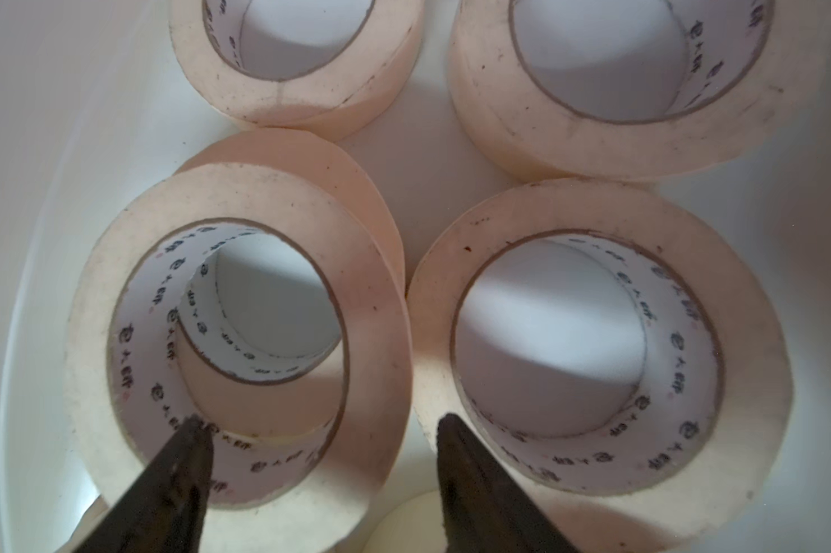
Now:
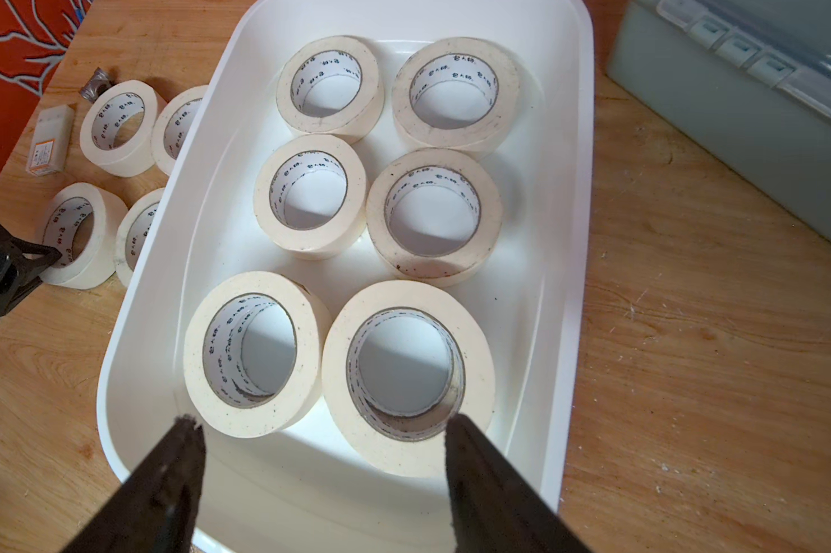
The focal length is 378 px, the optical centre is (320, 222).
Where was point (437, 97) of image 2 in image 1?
[546, 9]
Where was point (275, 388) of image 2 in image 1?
out of view
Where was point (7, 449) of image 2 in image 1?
out of view
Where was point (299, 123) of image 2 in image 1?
[224, 89]
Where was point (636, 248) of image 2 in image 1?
out of view
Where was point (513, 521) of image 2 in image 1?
on the gripper
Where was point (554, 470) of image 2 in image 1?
out of view
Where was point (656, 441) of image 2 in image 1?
out of view
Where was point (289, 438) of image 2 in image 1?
out of view
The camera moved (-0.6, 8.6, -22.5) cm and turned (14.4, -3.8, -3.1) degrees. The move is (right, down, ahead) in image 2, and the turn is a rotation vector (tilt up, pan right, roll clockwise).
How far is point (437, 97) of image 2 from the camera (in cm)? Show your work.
In image 1: (546, 9)
Lens distortion: small, but non-square pixels can throw off triangulation
Estimated depth ≈ 41.1 cm
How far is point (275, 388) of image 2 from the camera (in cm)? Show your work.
In image 1: out of view, so can't triangulate
Estimated depth ≈ 35.3 cm
